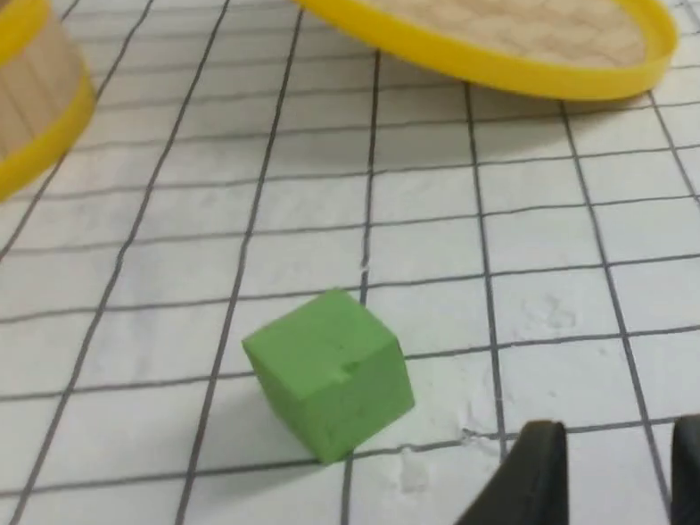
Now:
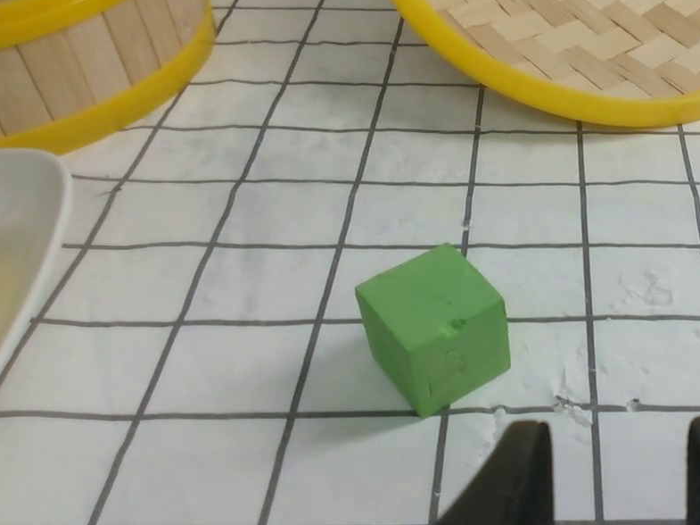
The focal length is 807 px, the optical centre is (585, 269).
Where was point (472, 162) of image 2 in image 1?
[367, 203]
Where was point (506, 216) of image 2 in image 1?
[405, 253]
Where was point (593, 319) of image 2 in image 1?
[497, 347]
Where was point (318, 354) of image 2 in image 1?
[215, 410]
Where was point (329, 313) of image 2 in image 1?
[225, 368]
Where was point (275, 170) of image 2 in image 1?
[164, 228]
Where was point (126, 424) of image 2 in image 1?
[14, 500]
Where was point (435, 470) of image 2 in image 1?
[341, 517]
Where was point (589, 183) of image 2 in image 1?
[487, 213]
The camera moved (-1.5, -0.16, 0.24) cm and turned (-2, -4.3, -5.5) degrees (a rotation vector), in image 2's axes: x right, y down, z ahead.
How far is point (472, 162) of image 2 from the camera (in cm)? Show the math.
Same point in image 1: (367, 203)
Lens distortion: small
Corrected for the turn = (367, 203) rotated by (2, 4.3, 5.5) degrees = (439, 158)
Shift in x = 439 - 472 = -33 px
Pixels from centre = 439 - 585 = -146 px
Depth = (focal length · move right - pixels from centre · move ahead) / shift = (807 · (-1.5) - (-146) · 0.24) / (-33) = (-1210.5 - (-35.04)) / (-33) = -1175.46 / (-33) = 35.6 cm
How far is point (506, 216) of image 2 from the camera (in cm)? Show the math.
Same point in image 1: (405, 253)
Lens distortion: small
Corrected for the turn = (405, 253) rotated by (2, 4.3, 5.5) degrees = (471, 211)
Shift in x = 471 - 506 = -35 px
Pixels from centre = 471 - 585 = -114 px
Depth = (focal length · move right - pixels from centre · move ahead) / shift = (807 · (-1.5) - (-114) · 0.24) / (-35) = (-1210.5 - (-27.36)) / (-35) = -1183.14 / (-35) = 33.8 cm
